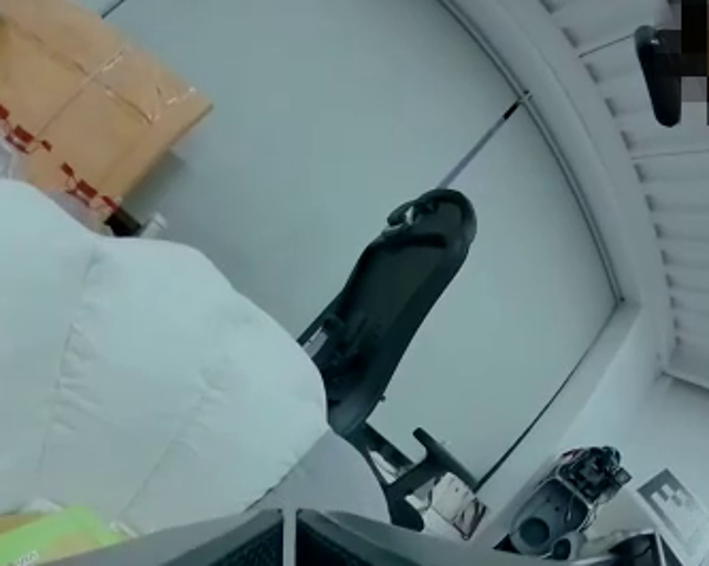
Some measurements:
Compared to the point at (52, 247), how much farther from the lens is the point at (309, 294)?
116.1 cm
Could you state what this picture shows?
The picture shows a tilted view of a room containing a black office chair, a puffy white object, a brown package and various pieces of equipment.
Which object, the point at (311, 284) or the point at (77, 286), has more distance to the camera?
the point at (311, 284)
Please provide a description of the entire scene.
The photo shows a tilted indoor view with a black office chair near the centre and a large, puffy white object on the left. A brown package with red markings appears in the upper left, and assorted equipment is visible in the lower right. Pale surfaces surround these items, and dark gripper parts are visible along the bottom edge.
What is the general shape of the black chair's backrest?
Elongated with rounded edges
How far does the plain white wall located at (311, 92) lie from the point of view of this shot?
137.1 cm
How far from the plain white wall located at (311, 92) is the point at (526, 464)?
245.4 cm
